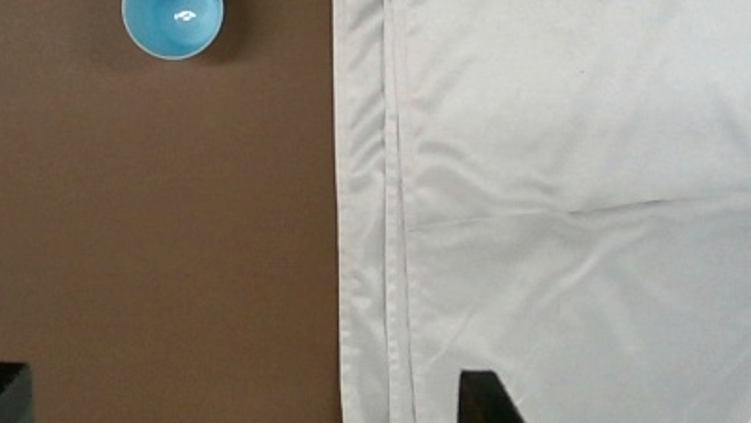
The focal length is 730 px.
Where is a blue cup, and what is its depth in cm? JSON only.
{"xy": [171, 8], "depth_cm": 60.7}
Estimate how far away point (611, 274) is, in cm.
63.8
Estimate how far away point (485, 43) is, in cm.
62.2
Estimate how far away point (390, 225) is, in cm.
63.6
